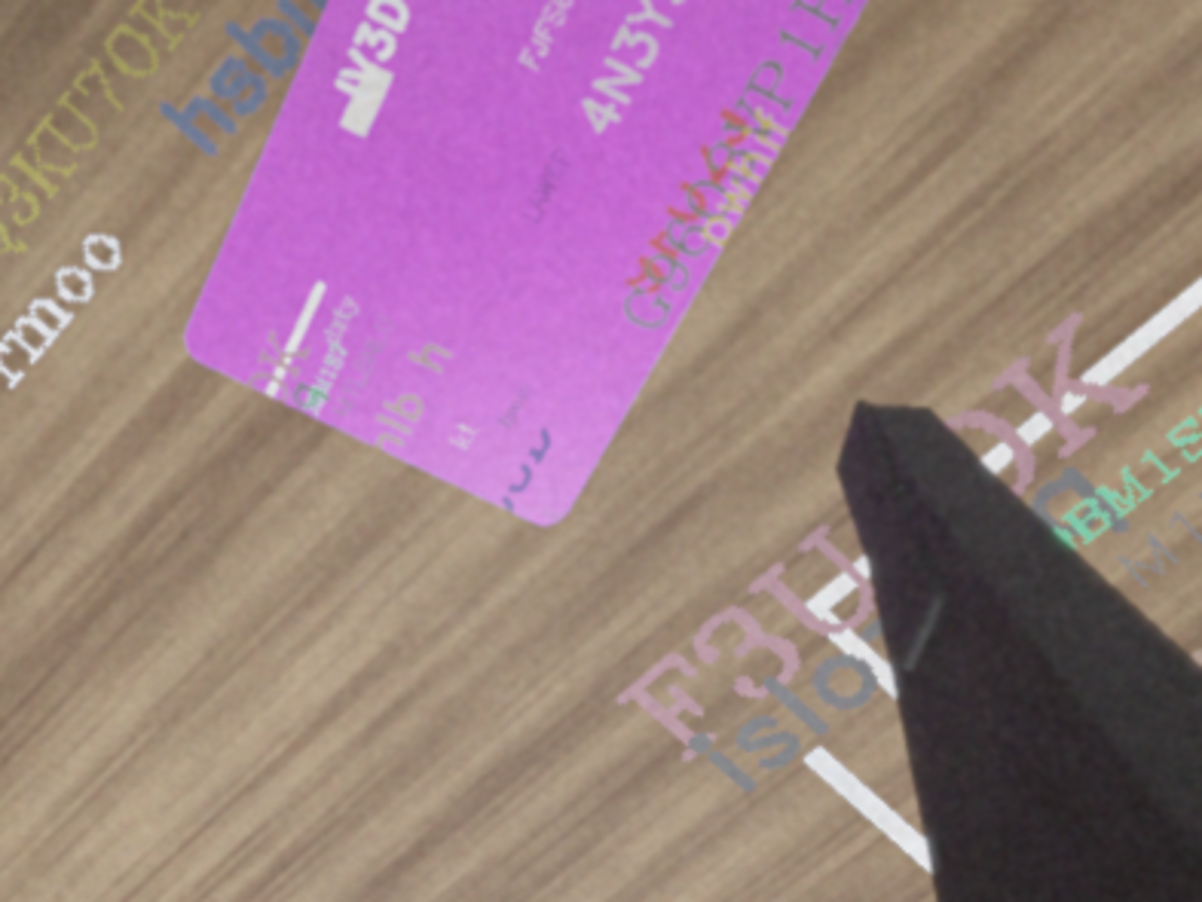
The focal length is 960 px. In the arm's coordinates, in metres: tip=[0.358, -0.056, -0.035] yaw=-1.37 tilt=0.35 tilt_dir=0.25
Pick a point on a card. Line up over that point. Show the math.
Card: pixel (536, 99)
Where the gripper would land: (426, 319)
Error right in the picture: about 0.012 m
Error up in the picture: about 0.027 m
Picture right, in the arm's axes = (cos(yaw), sin(yaw)) = (cos(-1.37), sin(-1.37)) = (0.199, -0.980)
Picture up, in the arm's axes = (-sin(yaw), cos(yaw)) = (0.980, 0.199)
Move = error right * picture right + error up * picture up = 0.012 * (0.199, -0.980) + 0.027 * (0.980, 0.199) = (0.029, -0.006) m
Goal = tip + move = (0.358, -0.056) + (0.029, -0.006) = (0.387, -0.062) m
Distance to move = sqrt(0.029^2 + (-0.006)^2) = 0.030 m
Lined up already (within 0.02 m)? 0.030 >= 0.02, so no
